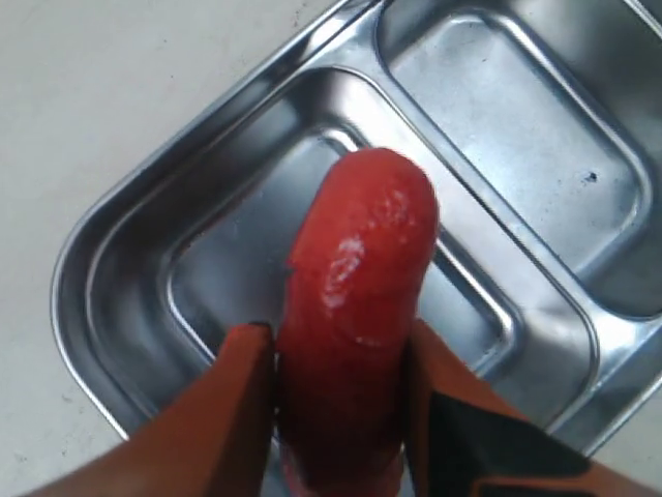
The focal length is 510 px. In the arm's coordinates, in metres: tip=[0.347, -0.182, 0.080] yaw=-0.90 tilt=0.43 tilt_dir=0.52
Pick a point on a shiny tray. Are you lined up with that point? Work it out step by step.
Shiny tray: pixel (113, 311)
Where the gripper would land: (336, 361)
Offset right in the picture ≈ -0.068 m
Offset up in the picture ≈ 0.006 m
Picture right, in the arm's axes = (cos(yaw), sin(yaw)) = (cos(-0.90), sin(-0.90)) = (0.622, -0.783)
Picture up, in the arm's axes = (-sin(yaw), cos(yaw)) = (0.783, 0.622)
Move = offset right × picture right + offset up × picture up = -0.068 × (0.622, -0.783) + 0.006 × (0.783, 0.622) = (-0.038, 0.057) m
Goal = tip + move = (0.347, -0.182) + (-0.038, 0.057) = (0.309, -0.125) m
Length of the move = √((-0.038)² + 0.057²) = 0.069 m
Lined up (within 0.02 m)? 0.069 ≥ 0.02, so no
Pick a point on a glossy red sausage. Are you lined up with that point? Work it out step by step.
Glossy red sausage: pixel (357, 299)
Where the gripper would land: (336, 361)
Offset right in the picture ≈ 0.002 m
Offset up in the picture ≈ 0.017 m
Picture right, in the arm's axes = (cos(yaw), sin(yaw)) = (cos(-0.90), sin(-0.90)) = (0.622, -0.783)
Picture up, in the arm's axes = (-sin(yaw), cos(yaw)) = (0.783, 0.622)
Move = offset right × picture right + offset up × picture up = 0.002 × (0.622, -0.783) + 0.017 × (0.783, 0.622) = (0.015, 0.009) m
Goal = tip + move = (0.347, -0.182) + (0.015, 0.009) = (0.362, -0.173) m
Length of the move = √(0.015² + 0.009²) = 0.017 m
Lined up (within 0.02 m)? 0.017 < 0.02, so yes
